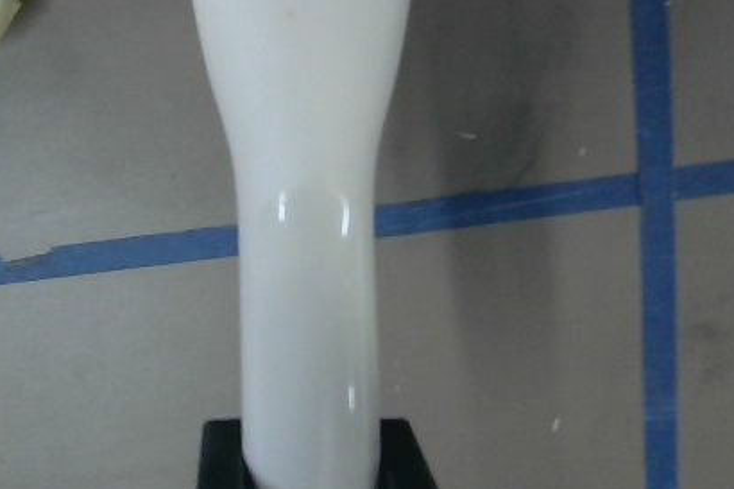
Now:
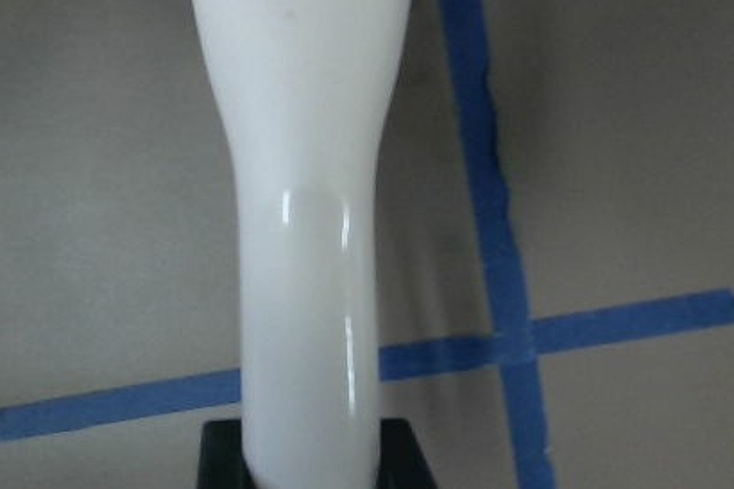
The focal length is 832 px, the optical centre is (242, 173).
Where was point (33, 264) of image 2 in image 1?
out of view
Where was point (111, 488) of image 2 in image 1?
out of view
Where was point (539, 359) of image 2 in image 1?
out of view
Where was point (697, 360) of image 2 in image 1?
out of view
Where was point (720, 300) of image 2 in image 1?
out of view
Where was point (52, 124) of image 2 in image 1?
out of view
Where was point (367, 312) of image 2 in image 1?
moved
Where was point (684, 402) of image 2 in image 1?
out of view
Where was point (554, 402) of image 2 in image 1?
out of view
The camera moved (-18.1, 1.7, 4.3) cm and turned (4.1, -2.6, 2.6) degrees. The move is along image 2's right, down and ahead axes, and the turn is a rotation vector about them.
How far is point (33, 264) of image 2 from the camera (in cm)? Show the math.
Same point in image 1: out of view, so can't triangulate
Depth ≈ 22.0 cm
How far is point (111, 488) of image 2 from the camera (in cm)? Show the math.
Same point in image 1: out of view, so can't triangulate
Depth ≈ 23.3 cm
